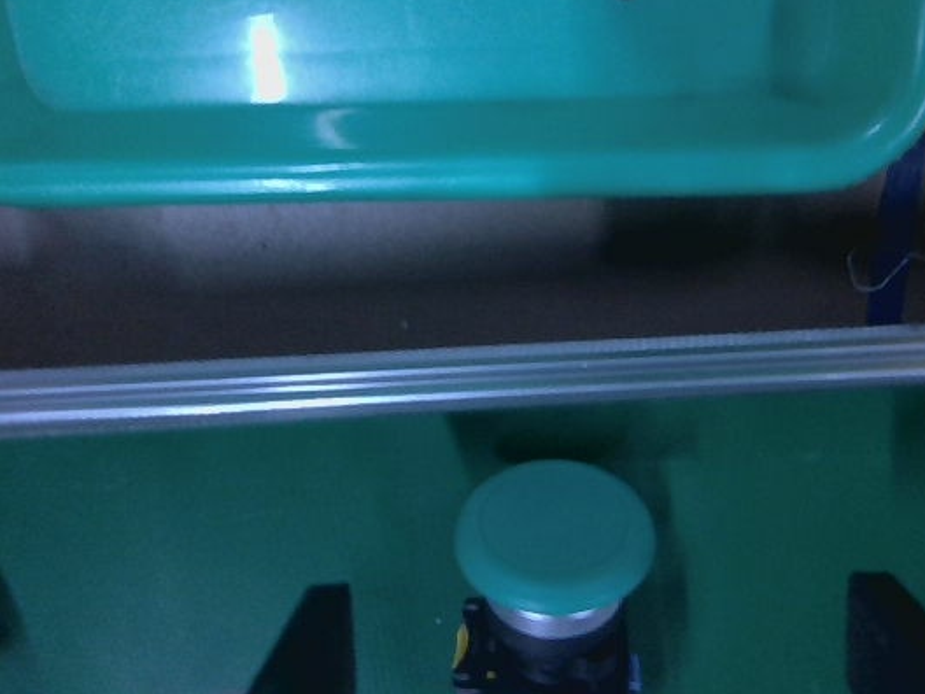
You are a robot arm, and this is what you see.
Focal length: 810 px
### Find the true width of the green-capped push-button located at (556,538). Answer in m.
roughly 0.042 m

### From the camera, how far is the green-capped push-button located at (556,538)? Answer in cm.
roughly 16.9 cm

